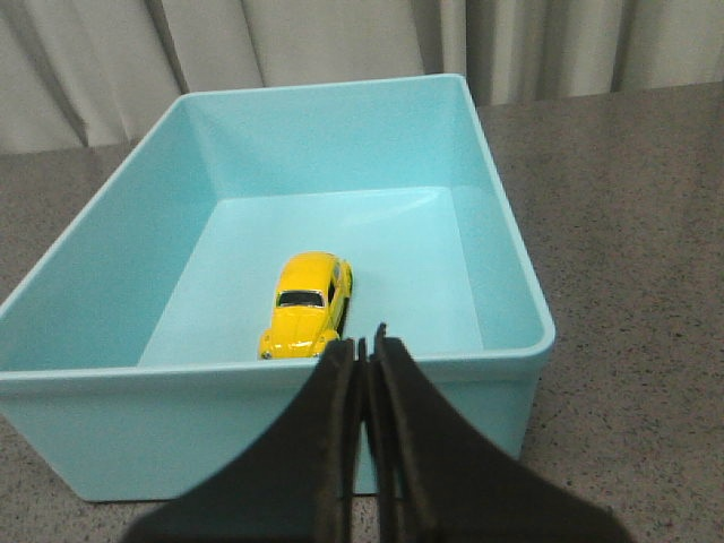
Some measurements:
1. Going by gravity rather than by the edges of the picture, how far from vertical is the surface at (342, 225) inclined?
89°
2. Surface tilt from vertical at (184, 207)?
1°
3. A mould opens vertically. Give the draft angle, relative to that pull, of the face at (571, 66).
1°
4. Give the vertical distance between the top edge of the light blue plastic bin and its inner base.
101 mm
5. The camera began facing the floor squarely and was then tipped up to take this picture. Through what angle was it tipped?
53°
